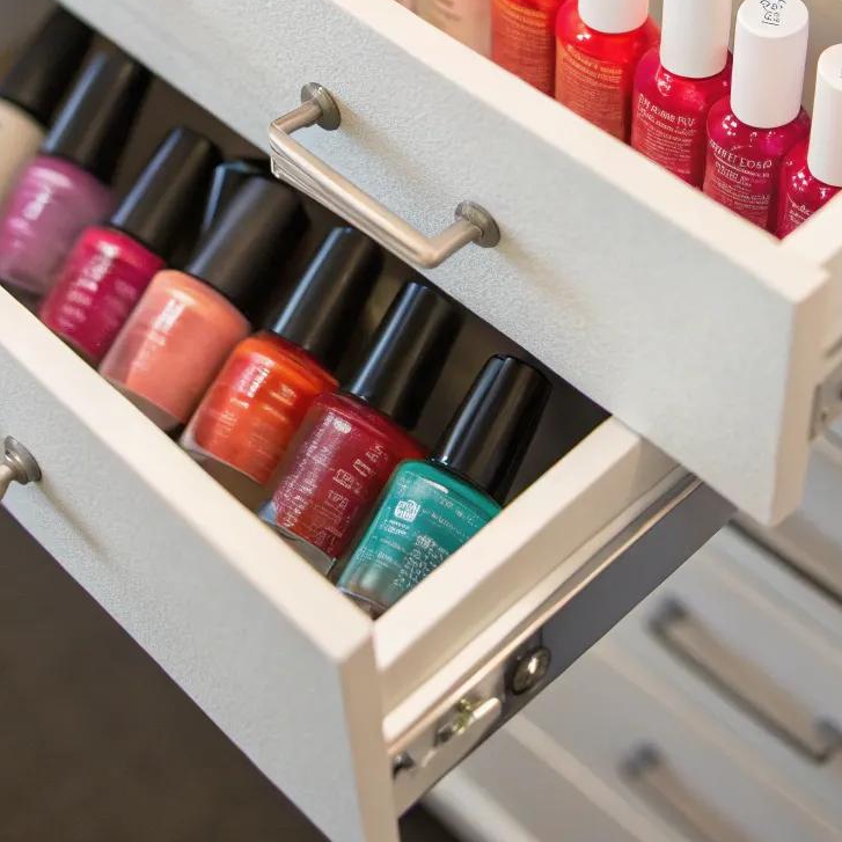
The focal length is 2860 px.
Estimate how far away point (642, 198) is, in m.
0.613
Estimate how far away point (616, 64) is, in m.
0.687
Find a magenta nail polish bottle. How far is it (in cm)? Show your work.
Location: (67, 177)
Opposite edges: (8, 287), (130, 58)
Apparent size = √((130 - 8)² + (287 - 58)²) = 259 px
Actual size ≈ 7.4 cm
Depth = focal length · actual size / apparent size = 2860 · 7.4 / 259 = 81.7 cm
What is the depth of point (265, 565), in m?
0.612
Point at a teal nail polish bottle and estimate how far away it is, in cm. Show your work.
Location: (447, 487)
Opposite edges: (359, 605), (536, 371)
Apparent size = √((536 - 359)² + (605 - 371)²) = 293 px
Actual size ≈ 7.1 cm
Depth = focal length · actual size / apparent size = 2860 · 7.1 / 293 = 69.3 cm
